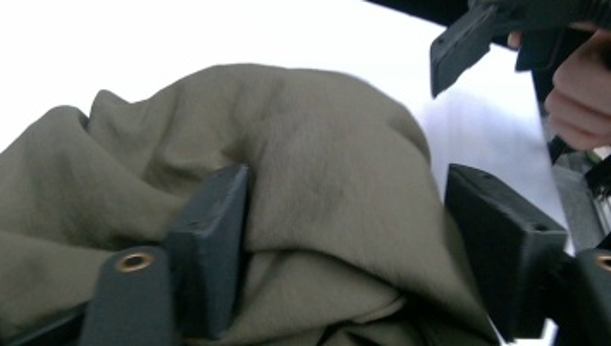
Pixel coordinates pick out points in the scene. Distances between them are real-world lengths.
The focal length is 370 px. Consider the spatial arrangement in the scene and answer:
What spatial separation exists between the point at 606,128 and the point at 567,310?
172 mm

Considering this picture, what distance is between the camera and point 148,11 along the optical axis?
0.283 metres

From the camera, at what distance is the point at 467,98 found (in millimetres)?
302

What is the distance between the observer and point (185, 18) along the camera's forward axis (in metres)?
0.287

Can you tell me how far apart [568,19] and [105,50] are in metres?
0.264

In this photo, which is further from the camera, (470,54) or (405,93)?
(405,93)

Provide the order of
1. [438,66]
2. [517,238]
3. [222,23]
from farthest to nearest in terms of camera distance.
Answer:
1. [222,23]
2. [438,66]
3. [517,238]

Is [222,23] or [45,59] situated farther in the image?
[222,23]

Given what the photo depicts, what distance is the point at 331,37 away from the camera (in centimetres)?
31.0

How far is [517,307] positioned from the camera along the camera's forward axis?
6.9cm

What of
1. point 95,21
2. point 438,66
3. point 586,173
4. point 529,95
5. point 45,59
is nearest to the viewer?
point 438,66

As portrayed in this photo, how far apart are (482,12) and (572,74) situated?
0.213 feet

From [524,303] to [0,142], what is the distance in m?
0.239

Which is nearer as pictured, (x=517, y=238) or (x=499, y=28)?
(x=517, y=238)

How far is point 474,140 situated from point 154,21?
25.4 cm

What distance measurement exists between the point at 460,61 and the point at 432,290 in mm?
128

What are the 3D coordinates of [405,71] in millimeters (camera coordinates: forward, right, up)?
(302, 82, 83)

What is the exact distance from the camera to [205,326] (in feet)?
0.238

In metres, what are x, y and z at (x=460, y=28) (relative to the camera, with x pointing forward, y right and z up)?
(0.161, 0.068, 0.063)

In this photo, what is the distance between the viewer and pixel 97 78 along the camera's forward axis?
0.234 meters

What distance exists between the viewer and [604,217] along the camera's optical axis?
1.338 m

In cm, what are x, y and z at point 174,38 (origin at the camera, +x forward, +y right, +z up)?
(27.1, -9.4, 9.7)

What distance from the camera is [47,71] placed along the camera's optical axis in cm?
22.9
